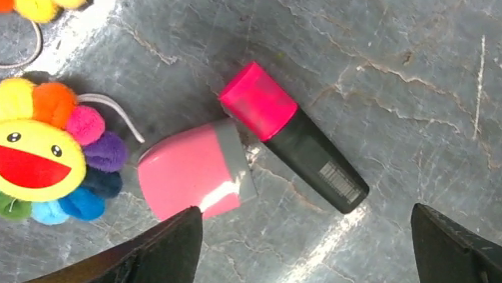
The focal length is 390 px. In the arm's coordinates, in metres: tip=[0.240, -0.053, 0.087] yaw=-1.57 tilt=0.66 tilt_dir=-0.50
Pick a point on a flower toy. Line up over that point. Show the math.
Flower toy: at (55, 161)
Spot straight below the gripper: (258, 161)
Offset right in the picture ≈ -0.094 m
Offset up in the picture ≈ 0.016 m
Picture right, in the arm's axes = (cos(yaw), sin(yaw)) = (cos(-1.57), sin(-1.57)) = (0.001, -1.000)
Picture up, in the arm's axes = (-sin(yaw), cos(yaw)) = (1.000, 0.001)
Move = offset right × picture right + offset up × picture up = -0.094 × (0.001, -1.000) + 0.016 × (1.000, 0.001) = (0.016, 0.094) m
Goal = tip + move = (0.240, -0.053) + (0.016, 0.094) = (0.256, 0.041) m
Distance to move = √(0.016² + 0.094²) = 0.095 m
Lined up to begin with (within 0.02 m)? 0.095 ≥ 0.02, so no
